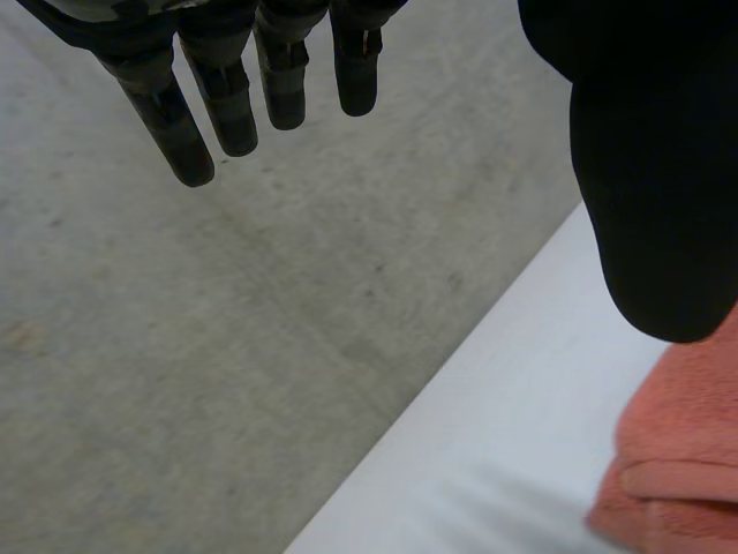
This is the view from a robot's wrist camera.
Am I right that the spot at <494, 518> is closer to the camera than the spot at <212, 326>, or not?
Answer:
yep
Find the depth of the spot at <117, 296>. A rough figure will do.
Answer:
56 centimeters
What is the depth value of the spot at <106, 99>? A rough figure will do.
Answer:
60 centimeters
